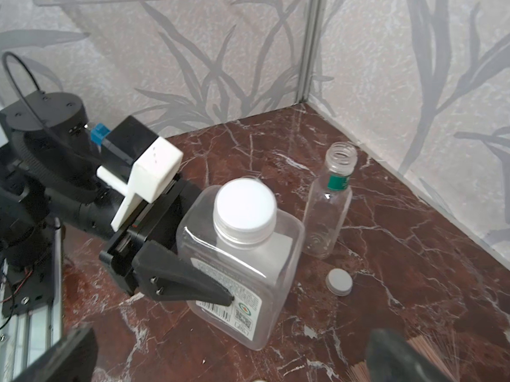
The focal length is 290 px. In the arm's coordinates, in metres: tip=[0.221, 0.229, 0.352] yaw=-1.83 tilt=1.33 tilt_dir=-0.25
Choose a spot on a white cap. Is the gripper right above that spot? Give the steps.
White cap: at (244, 205)
Where the gripper would land: below the picture
Offset right in the picture ≈ 0.007 m
Offset up in the picture ≈ 0.083 m
Picture right, in the arm's axes = (cos(yaw), sin(yaw)) = (cos(-1.83), sin(-1.83)) = (-0.256, -0.967)
Picture up, in the arm's axes = (-sin(yaw), cos(yaw)) = (0.967, -0.256)
Move = offset right * picture right + offset up * picture up = 0.007 * (-0.256, -0.967) + 0.083 * (0.967, -0.256) = (0.078, -0.028) m
Goal = tip + move = (0.221, 0.229) + (0.078, -0.028) = (0.299, 0.201) m
Length of the move = sqrt(0.078^2 + (-0.028)^2) = 0.083 m
Lined up (within 0.02 m)? 0.083 >= 0.02, so no
